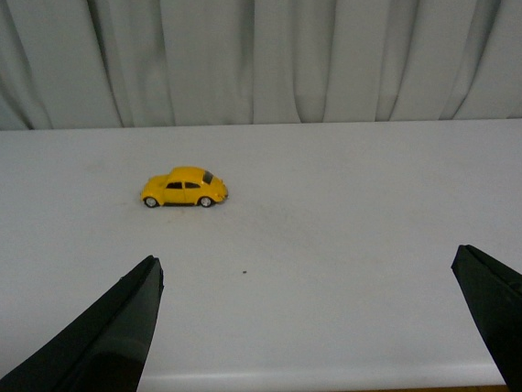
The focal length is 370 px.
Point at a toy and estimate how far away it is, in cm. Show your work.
Location: (190, 185)
Edge pixels: (144, 187), (225, 186)
Apparent size = sqrt((225 - 144)**2 + (187 - 186)**2) = 81 px
Physical size ~ 11.3 cm
Depth = focal length * physical size / apparent size = 370 * 11.3 / 81 = 51.6 cm
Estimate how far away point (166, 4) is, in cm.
56.4
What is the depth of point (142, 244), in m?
0.477
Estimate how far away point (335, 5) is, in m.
0.589
